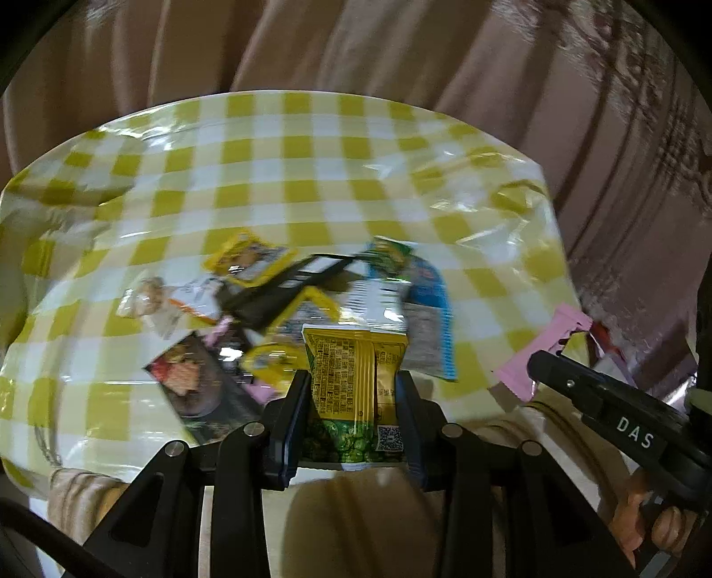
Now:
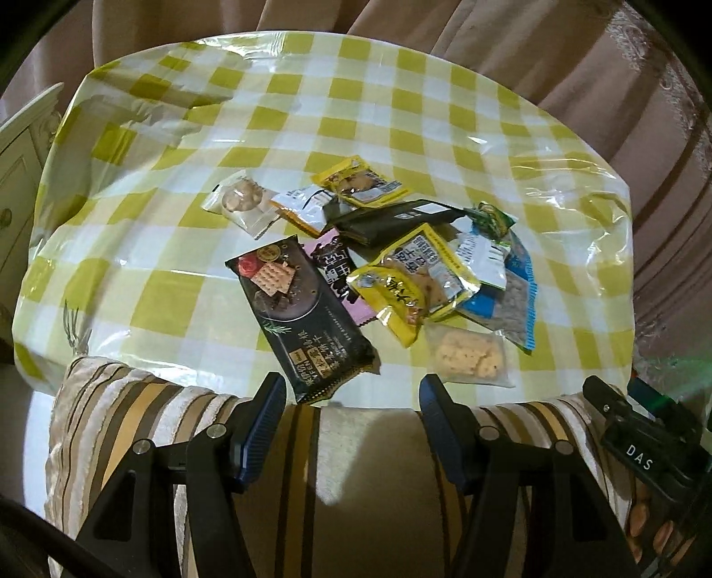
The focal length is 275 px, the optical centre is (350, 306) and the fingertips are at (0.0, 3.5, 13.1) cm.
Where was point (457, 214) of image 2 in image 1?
[348, 262]
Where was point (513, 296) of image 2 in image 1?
[422, 330]
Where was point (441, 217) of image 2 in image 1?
[329, 272]
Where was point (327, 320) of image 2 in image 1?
[231, 409]
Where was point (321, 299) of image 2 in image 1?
[224, 389]
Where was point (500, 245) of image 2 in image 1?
[397, 281]
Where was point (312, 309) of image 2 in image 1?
[219, 400]
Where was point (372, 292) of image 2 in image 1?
[268, 372]
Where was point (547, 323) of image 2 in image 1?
[472, 341]
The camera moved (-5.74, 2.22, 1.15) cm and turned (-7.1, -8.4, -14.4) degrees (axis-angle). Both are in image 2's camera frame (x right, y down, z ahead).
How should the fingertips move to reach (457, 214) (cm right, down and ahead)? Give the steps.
In image 1: (348, 262)
Lens distortion: too large to triangulate
Estimated depth ≈ 25.6 cm
Right of the camera ≈ 11.0 cm
Down from the camera ≈ -9.5 cm
Offset = (right, down, depth) − fingertips = (11.0, -9.5, 25.6) − (0.0, 3.5, 13.1) = (11.0, -13.0, 12.5) cm
Would the fingertips close on that exact spot? no
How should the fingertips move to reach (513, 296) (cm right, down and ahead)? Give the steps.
In image 1: (422, 330)
Lens distortion: too large to triangulate
Estimated depth ≈ 23.0 cm
Right of the camera ≈ 15.6 cm
Down from the camera ≈ -1.0 cm
Offset = (right, down, depth) − fingertips = (15.6, -1.0, 23.0) − (0.0, 3.5, 13.1) = (15.6, -4.5, 9.9) cm
Would the fingertips close on that exact spot? no
